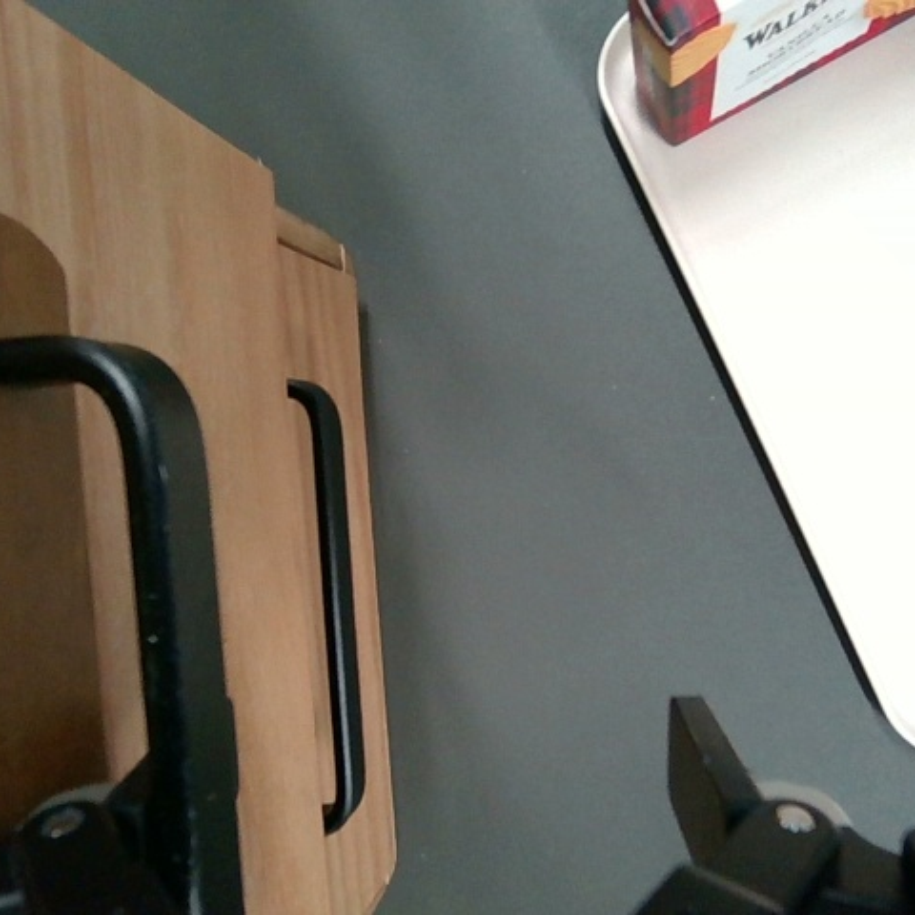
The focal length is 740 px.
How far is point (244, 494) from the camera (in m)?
0.218
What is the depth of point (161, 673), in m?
0.116
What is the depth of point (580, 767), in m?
0.382
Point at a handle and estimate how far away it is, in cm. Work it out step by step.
Location: (311, 395)
Edges: (313, 384), (349, 817)
Span in the image = √((349 − 313)² + (817 − 384)²) = 434 px
Real span ≈ 15.8 cm
Distance from the camera = focal length × real span / span in the image = 740 × 15.8 / 434 = 26.9 cm
